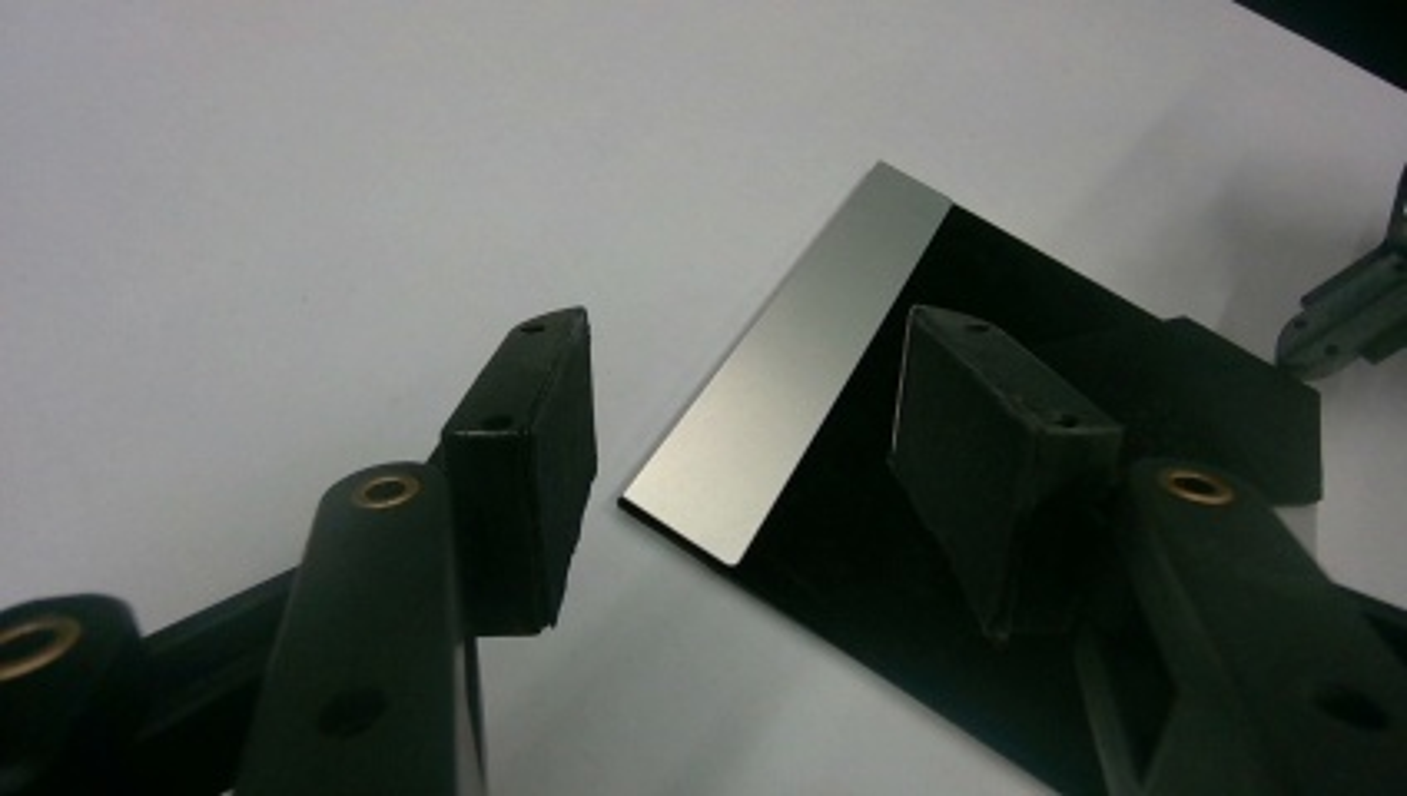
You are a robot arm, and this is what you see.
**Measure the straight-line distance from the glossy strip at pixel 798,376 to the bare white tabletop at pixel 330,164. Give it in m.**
roughly 0.141 m

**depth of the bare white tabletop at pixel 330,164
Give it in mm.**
It's about 198 mm away.

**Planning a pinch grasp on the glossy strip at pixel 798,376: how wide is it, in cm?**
Probably around 3.0 cm.

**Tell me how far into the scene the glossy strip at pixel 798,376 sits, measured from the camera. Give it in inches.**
I'd say 7.5 in.

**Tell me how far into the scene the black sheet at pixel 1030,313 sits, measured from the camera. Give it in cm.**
It's about 22.5 cm away.

